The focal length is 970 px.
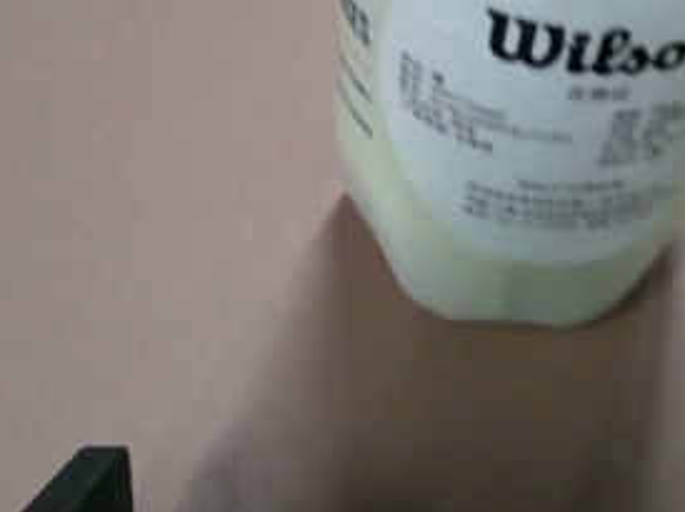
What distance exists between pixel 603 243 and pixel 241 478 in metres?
0.08

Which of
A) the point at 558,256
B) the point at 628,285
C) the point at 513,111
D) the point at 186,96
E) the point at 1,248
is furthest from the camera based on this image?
the point at 186,96

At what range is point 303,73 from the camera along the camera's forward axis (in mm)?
237

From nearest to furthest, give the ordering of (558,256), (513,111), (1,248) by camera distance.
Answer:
(513,111) < (558,256) < (1,248)

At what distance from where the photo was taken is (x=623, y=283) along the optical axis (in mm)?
179

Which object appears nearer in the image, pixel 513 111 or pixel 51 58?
pixel 513 111

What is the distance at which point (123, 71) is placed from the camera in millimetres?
238

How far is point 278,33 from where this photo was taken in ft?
0.80

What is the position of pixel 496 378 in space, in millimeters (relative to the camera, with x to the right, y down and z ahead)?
(31, 24, 192)

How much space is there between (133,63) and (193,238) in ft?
0.18

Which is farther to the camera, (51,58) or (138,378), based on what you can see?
(51,58)

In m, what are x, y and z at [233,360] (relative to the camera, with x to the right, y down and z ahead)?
(-0.020, 0.020, 0.196)

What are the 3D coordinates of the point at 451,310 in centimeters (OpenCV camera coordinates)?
(2.2, 1.1, 19.3)

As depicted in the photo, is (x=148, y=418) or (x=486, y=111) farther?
(x=148, y=418)

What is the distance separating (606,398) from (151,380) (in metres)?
0.09

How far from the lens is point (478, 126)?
14.0 cm

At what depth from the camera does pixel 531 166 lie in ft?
0.47

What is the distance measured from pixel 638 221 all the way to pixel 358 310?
6.5cm

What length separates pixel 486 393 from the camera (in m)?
0.19

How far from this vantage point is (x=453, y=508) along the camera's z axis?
0.18 meters

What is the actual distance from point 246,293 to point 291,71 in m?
0.06

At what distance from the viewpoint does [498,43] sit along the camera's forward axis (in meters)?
0.12

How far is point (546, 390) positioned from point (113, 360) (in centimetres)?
8.4
